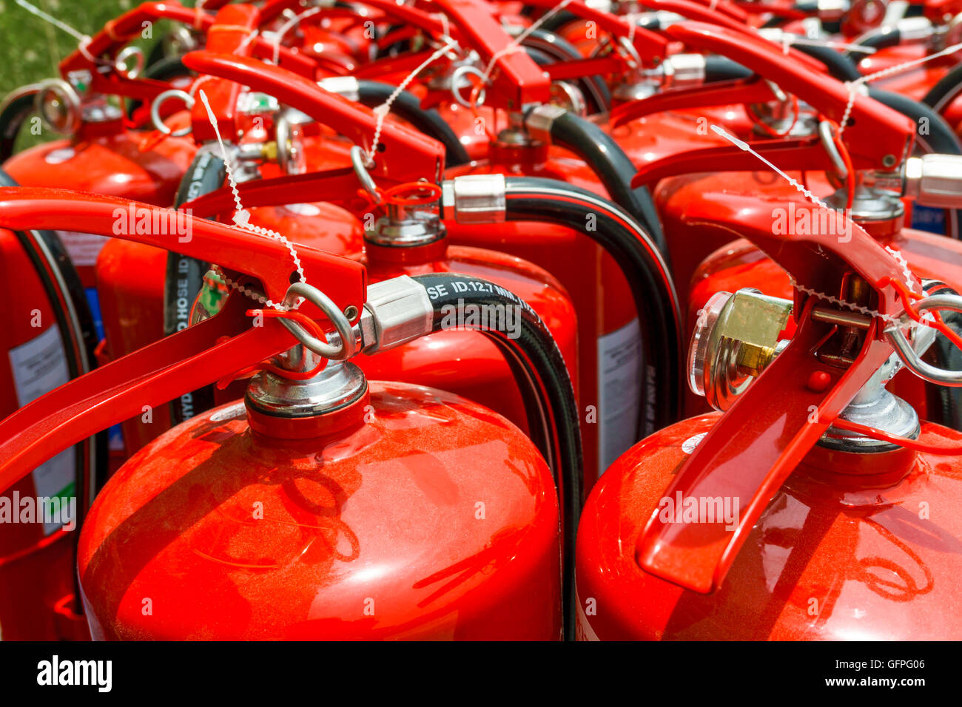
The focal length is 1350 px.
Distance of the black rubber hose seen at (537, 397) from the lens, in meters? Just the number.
0.475
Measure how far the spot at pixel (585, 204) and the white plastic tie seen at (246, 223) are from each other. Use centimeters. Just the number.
17.2
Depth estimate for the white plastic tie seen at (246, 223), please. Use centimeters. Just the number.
39.3
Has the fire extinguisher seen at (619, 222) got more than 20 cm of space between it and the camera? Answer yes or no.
Yes.
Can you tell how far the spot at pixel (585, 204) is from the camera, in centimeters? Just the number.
52.4
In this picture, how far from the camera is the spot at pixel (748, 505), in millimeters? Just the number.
333
